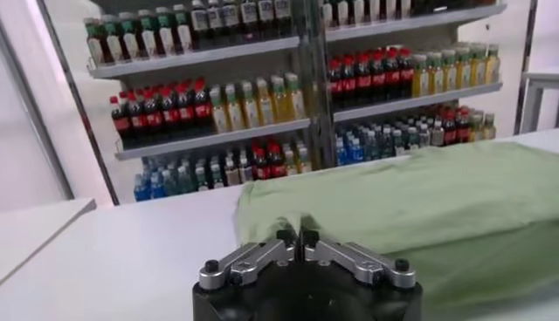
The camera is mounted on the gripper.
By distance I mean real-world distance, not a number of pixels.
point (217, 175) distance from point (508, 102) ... 5.9 feet
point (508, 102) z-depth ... 5.8 feet
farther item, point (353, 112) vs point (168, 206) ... point (353, 112)
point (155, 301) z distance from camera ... 1.0 feet
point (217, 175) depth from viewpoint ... 4.5 feet
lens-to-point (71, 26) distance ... 3.8 feet
